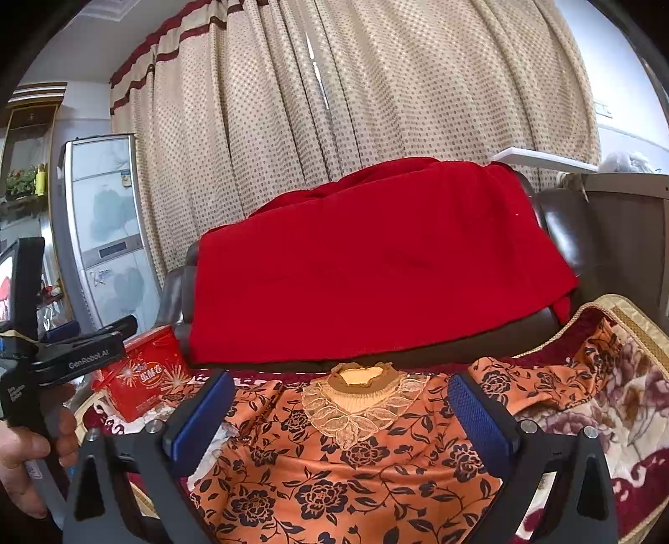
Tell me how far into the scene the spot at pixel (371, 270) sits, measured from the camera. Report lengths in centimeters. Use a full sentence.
The spot at pixel (371, 270) has a depth from the camera of 65.1 centimeters.
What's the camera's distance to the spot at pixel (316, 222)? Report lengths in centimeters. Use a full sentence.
Seen from the camera, the spot at pixel (316, 222) lies at a depth of 75.4 centimeters.
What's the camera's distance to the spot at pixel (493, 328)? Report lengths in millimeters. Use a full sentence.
The range from the camera to the spot at pixel (493, 328) is 504 millimeters.
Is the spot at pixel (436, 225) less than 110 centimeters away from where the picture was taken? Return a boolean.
True
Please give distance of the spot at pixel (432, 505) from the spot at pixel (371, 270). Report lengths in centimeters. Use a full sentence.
The spot at pixel (371, 270) lies at a distance from the spot at pixel (432, 505) of about 53.6 centimeters.
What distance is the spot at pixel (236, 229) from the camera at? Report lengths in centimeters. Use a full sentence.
The depth of the spot at pixel (236, 229) is 86.9 centimeters.
